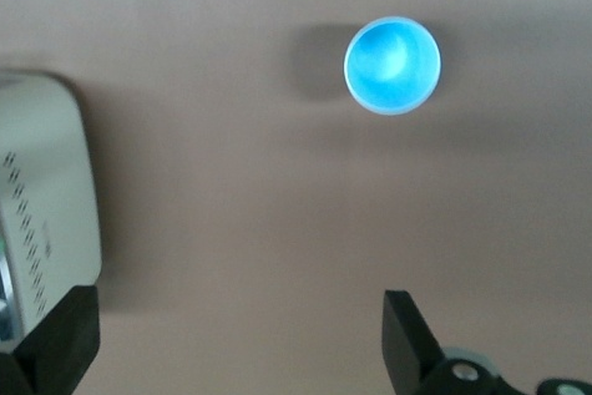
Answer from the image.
**Question:** How far forward, along the gripper's axis, is the toaster at (41, 191) from the tips of the jaws (centimeters)? Answer in a sentence.
**Answer:** The fingertips would draw even with the toaster at (41, 191) after a forward move of 23.9 centimetres.

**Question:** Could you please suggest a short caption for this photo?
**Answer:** Blue cup on a plain surface

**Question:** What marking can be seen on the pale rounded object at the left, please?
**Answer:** Rows of short dark slits

**Question:** Does the toaster at (41, 191) appear on the left or right relative to the tool tip? Answer in a sentence.
**Answer:** To grasp the toaster at (41, 191), the jaws have to slide left.

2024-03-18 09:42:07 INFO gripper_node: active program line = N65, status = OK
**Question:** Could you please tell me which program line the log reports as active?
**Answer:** The log reports N65 as the active program line.

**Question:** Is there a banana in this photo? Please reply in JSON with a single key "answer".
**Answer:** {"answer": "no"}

